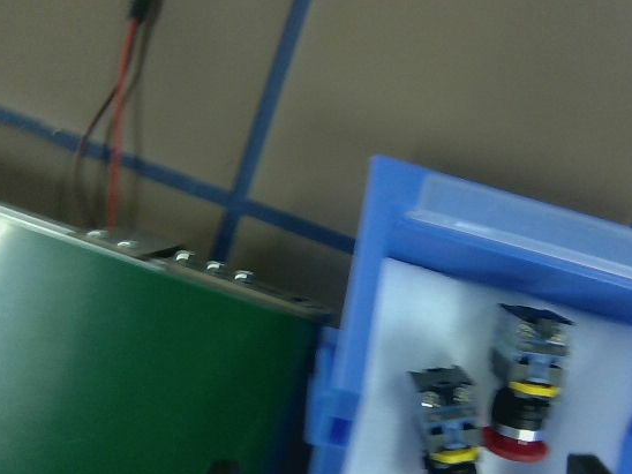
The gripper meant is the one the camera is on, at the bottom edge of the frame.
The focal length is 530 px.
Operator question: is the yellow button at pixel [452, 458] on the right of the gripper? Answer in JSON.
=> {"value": true}
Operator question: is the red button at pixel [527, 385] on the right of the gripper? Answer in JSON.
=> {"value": true}
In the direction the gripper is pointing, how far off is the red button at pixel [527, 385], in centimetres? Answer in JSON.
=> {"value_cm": 12.1}
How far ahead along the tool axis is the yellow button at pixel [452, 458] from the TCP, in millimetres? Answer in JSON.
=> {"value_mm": 107}
